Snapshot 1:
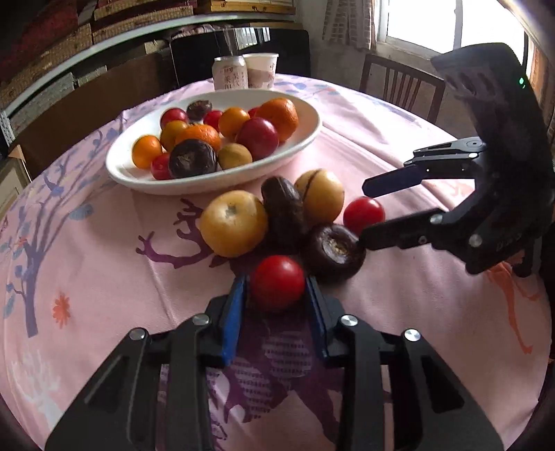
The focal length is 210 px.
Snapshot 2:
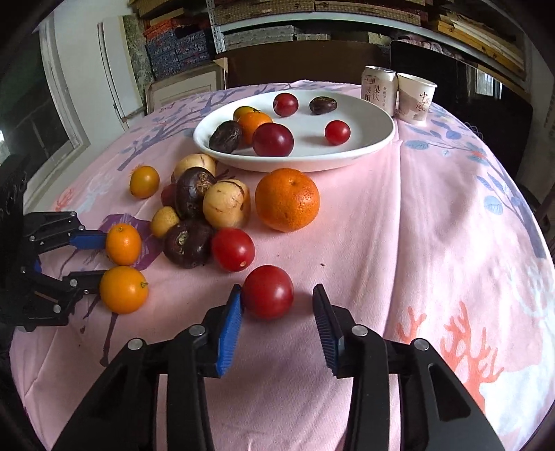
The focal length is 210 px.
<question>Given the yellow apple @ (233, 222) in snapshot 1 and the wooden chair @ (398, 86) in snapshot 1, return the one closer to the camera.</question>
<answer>The yellow apple</answer>
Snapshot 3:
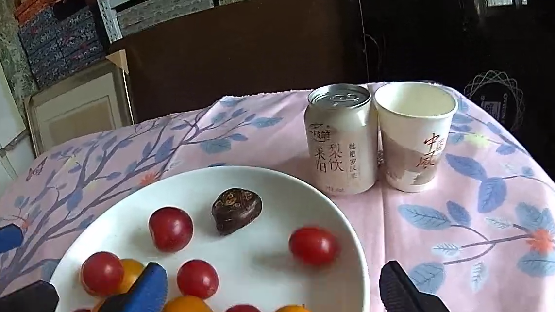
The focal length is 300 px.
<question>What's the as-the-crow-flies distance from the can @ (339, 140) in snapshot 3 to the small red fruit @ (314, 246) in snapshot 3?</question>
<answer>8.9 cm</answer>
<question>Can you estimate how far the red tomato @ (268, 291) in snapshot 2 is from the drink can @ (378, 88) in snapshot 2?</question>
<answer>34.6 cm</answer>
